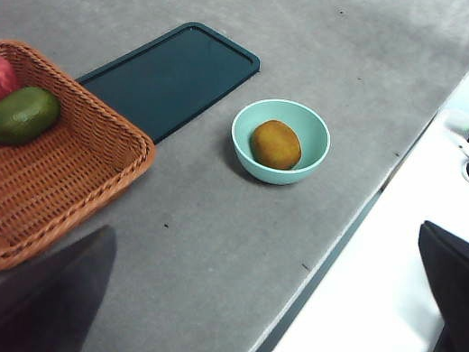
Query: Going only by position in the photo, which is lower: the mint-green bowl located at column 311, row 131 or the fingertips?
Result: the fingertips
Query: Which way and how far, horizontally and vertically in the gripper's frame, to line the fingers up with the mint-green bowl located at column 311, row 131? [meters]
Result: right 0.054 m and down 0.109 m
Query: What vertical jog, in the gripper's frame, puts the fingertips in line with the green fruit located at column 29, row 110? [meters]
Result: down 0.065 m
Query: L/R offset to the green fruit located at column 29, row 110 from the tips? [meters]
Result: left 0.272 m
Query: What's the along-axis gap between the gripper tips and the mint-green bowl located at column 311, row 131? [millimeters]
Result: about 393 mm
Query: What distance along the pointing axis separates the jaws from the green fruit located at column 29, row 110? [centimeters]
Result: about 34.1 cm
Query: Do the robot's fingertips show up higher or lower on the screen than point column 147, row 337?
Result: higher
